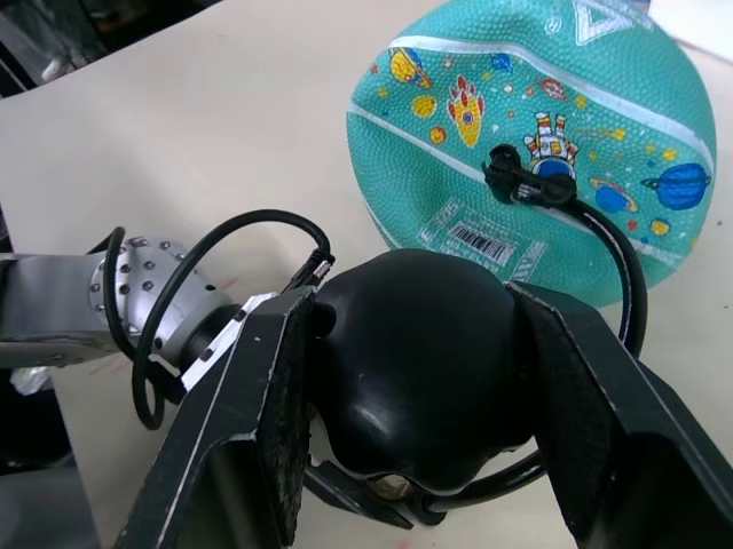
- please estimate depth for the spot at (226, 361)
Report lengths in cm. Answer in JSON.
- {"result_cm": 6.7}
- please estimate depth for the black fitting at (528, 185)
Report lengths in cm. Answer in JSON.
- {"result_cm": 19.7}
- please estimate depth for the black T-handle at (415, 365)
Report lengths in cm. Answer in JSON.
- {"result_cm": 7.6}
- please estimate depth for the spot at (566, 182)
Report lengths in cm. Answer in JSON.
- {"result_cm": 18.8}
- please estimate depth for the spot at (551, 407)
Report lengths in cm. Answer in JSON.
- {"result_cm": 7.5}
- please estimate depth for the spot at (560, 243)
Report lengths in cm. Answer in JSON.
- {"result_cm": 20.0}
